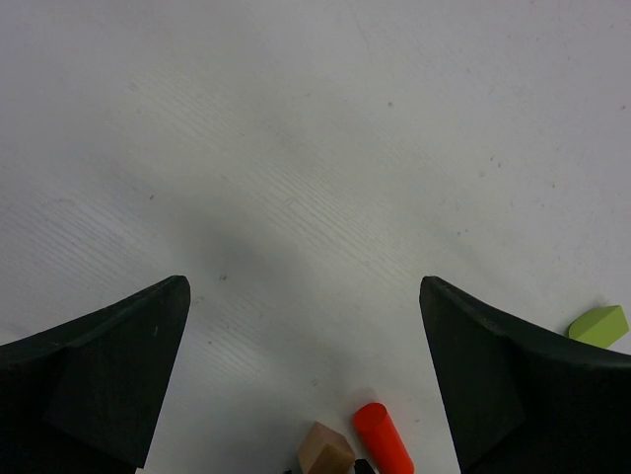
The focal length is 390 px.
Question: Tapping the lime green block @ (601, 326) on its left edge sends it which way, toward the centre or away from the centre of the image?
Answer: away from the centre

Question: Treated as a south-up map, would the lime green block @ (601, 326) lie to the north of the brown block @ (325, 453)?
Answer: no

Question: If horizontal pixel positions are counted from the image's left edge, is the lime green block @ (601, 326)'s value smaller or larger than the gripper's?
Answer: larger

